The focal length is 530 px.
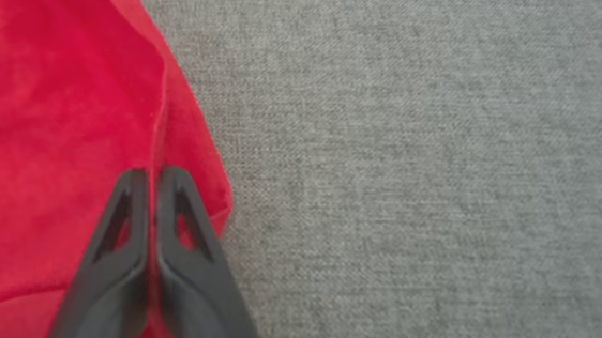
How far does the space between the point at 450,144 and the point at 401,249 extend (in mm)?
29

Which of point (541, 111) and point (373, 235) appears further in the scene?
point (541, 111)

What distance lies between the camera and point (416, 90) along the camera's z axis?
134 millimetres

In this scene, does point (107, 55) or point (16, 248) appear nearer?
point (16, 248)

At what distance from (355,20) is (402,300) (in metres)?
0.073

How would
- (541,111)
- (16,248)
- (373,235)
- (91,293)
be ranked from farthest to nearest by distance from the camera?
(541,111) → (373,235) → (16,248) → (91,293)

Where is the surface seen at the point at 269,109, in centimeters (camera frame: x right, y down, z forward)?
(-0.7, -1.4, 12.3)

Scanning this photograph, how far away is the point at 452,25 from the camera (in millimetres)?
149

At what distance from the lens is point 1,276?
0.091 metres

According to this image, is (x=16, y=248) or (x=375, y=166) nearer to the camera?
(x=16, y=248)

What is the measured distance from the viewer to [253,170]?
0.115 m

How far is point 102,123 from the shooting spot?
109 mm

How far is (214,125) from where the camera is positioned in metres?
0.118

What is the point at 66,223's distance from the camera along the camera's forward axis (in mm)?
97

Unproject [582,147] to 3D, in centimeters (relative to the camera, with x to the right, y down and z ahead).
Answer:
(6.2, -0.5, 13.5)

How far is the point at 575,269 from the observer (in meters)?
0.120

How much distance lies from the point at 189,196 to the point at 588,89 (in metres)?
0.106

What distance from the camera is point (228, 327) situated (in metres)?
0.068

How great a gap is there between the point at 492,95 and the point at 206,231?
0.085m

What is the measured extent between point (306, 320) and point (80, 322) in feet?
0.158

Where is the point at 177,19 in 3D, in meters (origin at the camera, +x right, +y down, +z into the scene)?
(-0.032, -0.039, 0.132)

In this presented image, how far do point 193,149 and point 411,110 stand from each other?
0.053m

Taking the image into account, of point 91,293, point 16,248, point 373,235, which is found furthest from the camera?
point 373,235
